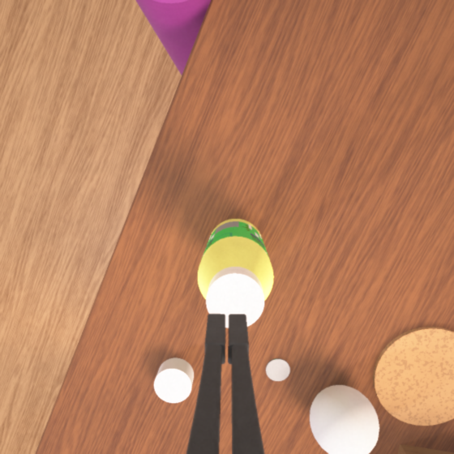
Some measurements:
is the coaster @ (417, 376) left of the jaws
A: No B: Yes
A: No
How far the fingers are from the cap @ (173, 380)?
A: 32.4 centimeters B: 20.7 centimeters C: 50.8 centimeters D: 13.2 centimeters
B: 20.7 centimeters
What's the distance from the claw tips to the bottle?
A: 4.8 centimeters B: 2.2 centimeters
A: 4.8 centimeters
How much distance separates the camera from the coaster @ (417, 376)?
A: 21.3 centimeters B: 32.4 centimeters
B: 32.4 centimeters
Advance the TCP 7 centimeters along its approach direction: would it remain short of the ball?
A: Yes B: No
A: Yes
